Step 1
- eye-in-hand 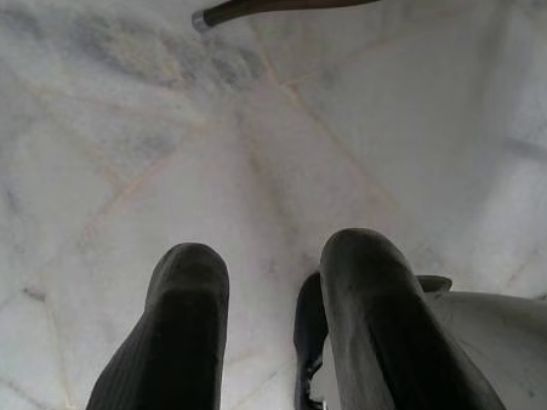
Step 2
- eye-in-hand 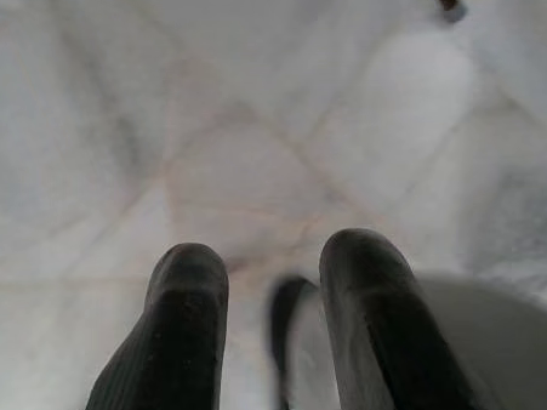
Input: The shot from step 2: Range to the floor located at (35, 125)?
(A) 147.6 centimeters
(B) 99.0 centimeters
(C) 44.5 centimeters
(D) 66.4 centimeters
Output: (D) 66.4 centimeters
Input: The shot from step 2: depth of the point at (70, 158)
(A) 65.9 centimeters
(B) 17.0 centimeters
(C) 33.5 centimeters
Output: (A) 65.9 centimeters
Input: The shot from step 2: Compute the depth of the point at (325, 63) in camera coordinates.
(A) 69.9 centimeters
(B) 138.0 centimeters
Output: (A) 69.9 centimeters
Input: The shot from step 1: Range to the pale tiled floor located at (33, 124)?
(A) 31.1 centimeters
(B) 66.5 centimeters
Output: (B) 66.5 centimeters
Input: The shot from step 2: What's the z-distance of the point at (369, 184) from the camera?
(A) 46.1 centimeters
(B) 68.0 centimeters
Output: (B) 68.0 centimeters
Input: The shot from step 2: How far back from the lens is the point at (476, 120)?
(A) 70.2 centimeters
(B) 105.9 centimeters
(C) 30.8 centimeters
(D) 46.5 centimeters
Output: (A) 70.2 centimeters
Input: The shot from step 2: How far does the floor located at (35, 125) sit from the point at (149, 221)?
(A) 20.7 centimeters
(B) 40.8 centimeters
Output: (A) 20.7 centimeters
